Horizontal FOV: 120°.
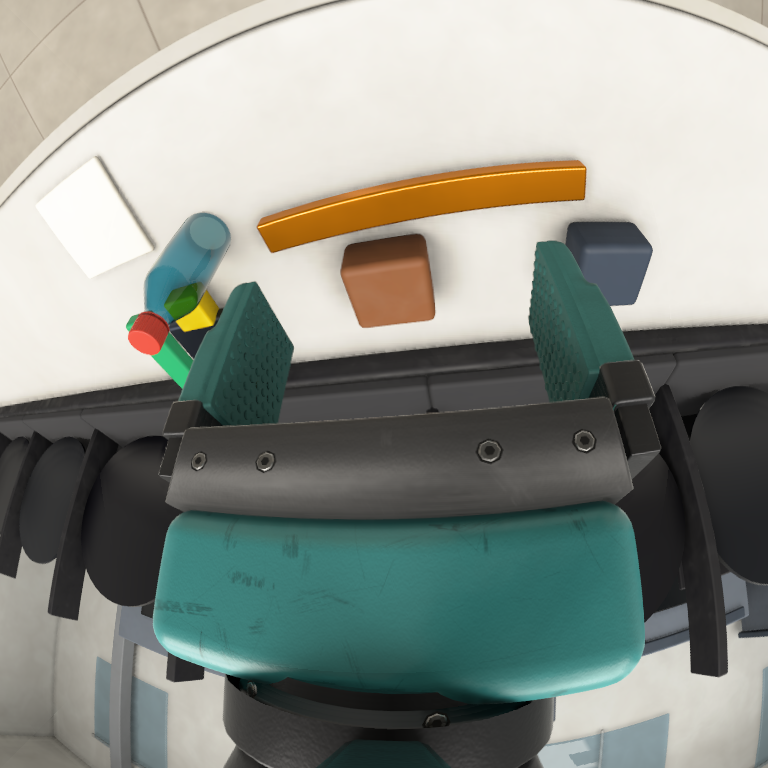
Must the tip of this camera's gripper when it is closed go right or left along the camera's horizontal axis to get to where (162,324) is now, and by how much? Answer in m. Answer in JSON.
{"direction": "left", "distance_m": 0.176}

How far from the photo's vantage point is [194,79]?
19.5cm

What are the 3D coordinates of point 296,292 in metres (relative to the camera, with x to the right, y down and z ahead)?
(-0.098, -0.103, 0.397)

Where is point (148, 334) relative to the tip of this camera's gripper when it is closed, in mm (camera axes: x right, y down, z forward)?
(-180, -6, 106)

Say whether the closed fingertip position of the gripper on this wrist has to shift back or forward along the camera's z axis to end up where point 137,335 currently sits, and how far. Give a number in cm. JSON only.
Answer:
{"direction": "forward", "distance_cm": 10.6}

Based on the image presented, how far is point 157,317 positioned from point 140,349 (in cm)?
3.0

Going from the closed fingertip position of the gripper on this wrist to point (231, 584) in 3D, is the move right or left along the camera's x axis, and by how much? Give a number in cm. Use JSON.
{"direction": "left", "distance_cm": 3.3}

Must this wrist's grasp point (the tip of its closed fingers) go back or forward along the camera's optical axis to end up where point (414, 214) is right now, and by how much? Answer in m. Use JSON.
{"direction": "forward", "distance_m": 0.167}

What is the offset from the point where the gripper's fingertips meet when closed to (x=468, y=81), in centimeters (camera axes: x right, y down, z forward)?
(5.9, -19.8, 7.9)

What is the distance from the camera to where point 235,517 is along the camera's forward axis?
0.066 m

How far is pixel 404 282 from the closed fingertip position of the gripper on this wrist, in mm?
202

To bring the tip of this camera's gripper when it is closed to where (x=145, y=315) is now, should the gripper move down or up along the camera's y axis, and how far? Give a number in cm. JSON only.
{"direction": "up", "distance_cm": 2.2}

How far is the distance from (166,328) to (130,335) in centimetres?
3.0

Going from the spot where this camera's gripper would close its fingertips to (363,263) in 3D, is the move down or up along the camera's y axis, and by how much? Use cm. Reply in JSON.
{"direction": "up", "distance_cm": 7.6}

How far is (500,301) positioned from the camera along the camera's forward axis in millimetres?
398

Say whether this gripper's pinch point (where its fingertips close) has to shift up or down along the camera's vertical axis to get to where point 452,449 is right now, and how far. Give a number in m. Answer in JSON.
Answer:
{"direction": "down", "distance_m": 0.042}

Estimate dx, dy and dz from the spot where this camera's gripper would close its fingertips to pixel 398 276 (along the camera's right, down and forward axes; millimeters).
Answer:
(8, -64, 187)

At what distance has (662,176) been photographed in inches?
9.45

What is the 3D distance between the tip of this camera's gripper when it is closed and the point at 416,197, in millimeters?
200

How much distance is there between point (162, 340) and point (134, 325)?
2.6cm
